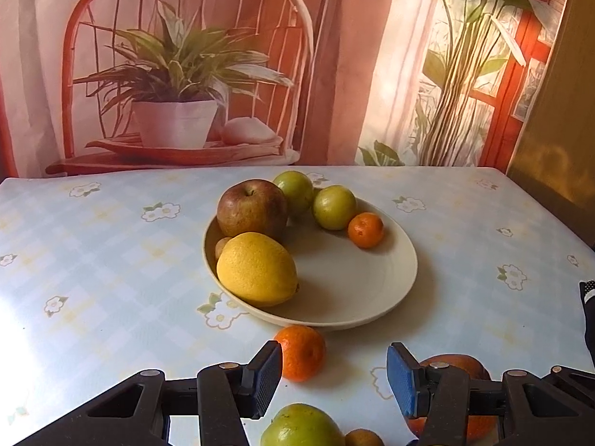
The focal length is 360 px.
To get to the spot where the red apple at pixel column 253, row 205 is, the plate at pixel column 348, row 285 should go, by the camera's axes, 8 cm left, 7 cm up and 2 cm back.
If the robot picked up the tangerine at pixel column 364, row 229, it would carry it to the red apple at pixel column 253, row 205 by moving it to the left in the frame.
